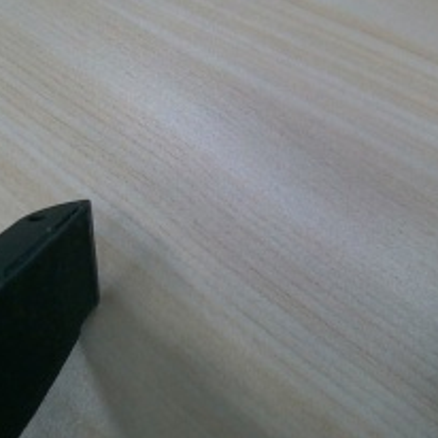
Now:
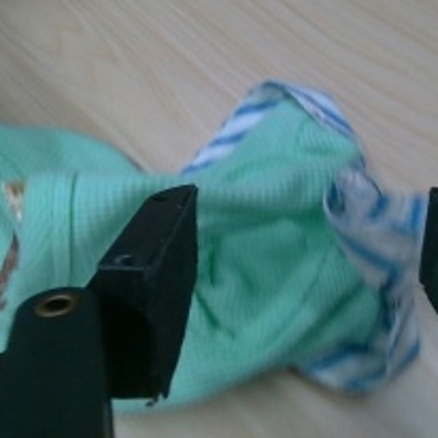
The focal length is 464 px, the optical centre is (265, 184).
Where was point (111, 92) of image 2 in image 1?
out of view
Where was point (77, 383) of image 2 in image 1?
on the gripper
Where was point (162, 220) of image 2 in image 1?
on the gripper
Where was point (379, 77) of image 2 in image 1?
out of view
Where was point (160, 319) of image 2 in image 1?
on the gripper
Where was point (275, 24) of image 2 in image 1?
out of view
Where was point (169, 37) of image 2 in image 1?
out of view
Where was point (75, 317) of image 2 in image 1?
on the gripper
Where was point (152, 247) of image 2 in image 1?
on the gripper
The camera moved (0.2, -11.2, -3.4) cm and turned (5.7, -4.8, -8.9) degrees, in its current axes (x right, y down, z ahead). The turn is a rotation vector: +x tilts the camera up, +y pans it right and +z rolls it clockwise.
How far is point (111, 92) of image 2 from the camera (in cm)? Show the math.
In image 1: out of view, so can't triangulate
Depth: about 25.6 cm
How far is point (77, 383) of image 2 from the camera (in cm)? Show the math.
In image 1: it moves with the camera, so can't triangulate
Depth: about 5.2 cm
